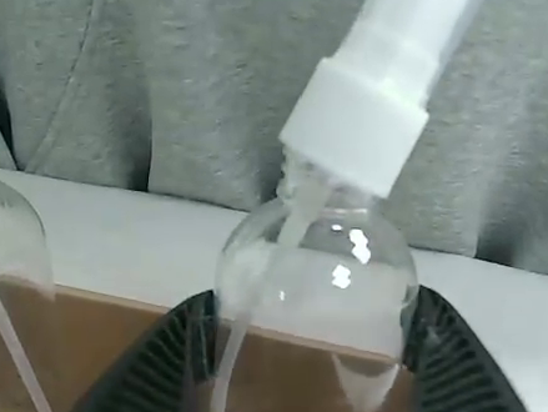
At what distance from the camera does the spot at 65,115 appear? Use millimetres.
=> 357
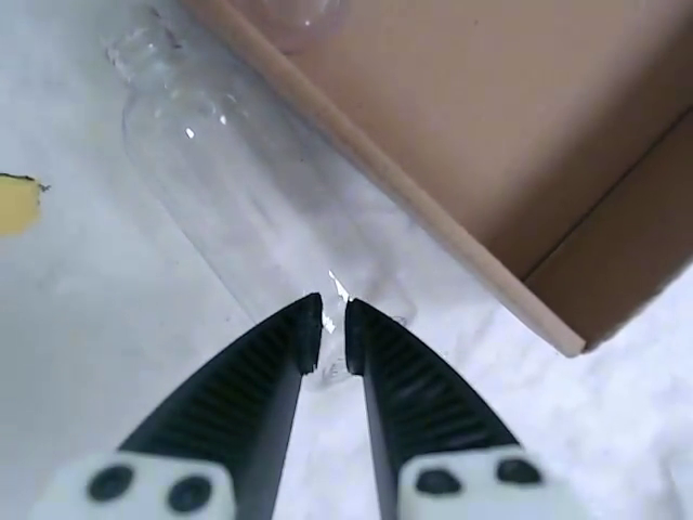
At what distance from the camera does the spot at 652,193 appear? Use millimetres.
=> 157
